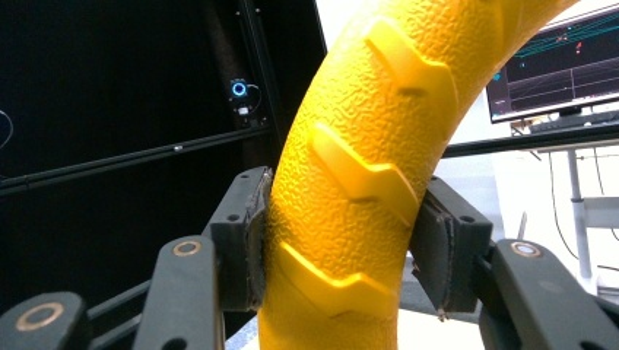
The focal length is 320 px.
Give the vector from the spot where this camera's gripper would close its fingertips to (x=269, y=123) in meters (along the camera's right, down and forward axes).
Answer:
(-0.198, -0.264, 1.430)

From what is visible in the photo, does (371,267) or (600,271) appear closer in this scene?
(371,267)

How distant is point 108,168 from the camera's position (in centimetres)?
102.6

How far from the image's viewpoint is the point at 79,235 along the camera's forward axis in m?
1.04

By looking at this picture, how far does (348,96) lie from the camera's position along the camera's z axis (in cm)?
7.3

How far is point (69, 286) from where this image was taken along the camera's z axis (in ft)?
3.37

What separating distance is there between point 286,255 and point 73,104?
1.23 m

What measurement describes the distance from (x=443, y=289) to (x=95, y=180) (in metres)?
1.23

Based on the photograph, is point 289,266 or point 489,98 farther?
point 489,98

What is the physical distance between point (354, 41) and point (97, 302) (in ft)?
4.38

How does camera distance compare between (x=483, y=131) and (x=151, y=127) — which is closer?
(x=151, y=127)

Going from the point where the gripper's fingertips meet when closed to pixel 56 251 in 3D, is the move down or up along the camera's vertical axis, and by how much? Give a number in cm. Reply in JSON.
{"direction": "down", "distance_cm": 23.3}

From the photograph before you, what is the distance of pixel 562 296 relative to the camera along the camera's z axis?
5.7cm

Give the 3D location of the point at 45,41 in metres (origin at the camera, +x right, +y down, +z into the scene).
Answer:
(-0.803, -0.412, 0.964)

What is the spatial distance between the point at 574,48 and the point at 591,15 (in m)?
0.12

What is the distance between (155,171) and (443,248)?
1284 mm

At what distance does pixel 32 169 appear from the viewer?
932 millimetres

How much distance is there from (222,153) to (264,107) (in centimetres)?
30.7

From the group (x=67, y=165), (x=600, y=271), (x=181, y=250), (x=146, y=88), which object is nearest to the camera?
(x=181, y=250)

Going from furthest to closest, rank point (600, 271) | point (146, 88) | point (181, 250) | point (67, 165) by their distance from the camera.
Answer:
1. point (600, 271)
2. point (146, 88)
3. point (67, 165)
4. point (181, 250)

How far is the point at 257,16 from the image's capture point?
4.848 ft

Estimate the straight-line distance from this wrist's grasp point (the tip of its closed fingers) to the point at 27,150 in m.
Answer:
1.17

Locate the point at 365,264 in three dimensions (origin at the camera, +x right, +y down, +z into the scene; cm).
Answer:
(1.4, 2.2, 7.7)

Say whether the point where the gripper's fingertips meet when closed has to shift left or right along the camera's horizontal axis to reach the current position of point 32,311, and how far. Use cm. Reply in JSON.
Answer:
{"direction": "left", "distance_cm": 5.6}

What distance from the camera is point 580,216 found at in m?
1.38

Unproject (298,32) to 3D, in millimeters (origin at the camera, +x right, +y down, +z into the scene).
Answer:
(-46, -687, 1515)

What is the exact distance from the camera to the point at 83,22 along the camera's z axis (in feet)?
3.41
